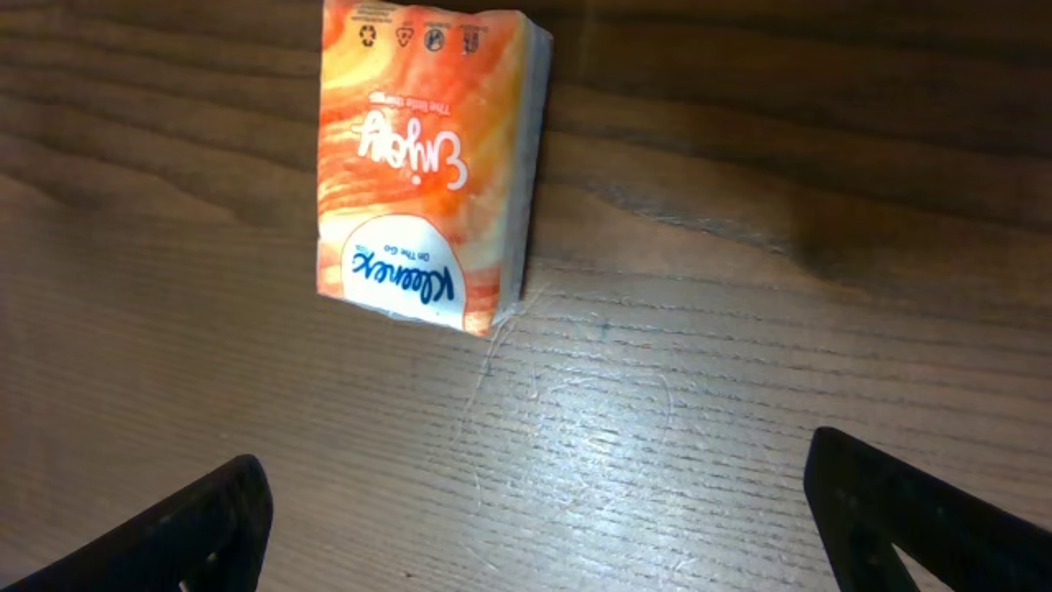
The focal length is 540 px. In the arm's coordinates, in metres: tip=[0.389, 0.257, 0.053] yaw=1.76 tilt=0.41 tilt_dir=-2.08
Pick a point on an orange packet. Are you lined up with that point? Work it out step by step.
Orange packet: at (433, 73)
Spot straight below the gripper: (590, 379)
Error right in the image: about -0.030 m
Error up in the image: about 0.078 m
Image right, in the arm's axes = (cos(yaw), sin(yaw)) = (cos(1.76), sin(1.76)) = (-0.188, 0.982)
Image up, in the arm's axes = (-sin(yaw), cos(yaw)) = (-0.982, -0.188)
Move = error right * image right + error up * image up = -0.030 * (-0.188, 0.982) + 0.078 * (-0.982, -0.188) = (-0.071, -0.044) m
Target = tip + move = (0.389, 0.257) + (-0.071, -0.044) = (0.318, 0.213) m
Length of the move = sqrt((-0.071)^2 + (-0.044)^2) = 0.084 m
Lined up (within 0.02 m)? 0.084 >= 0.02, so no
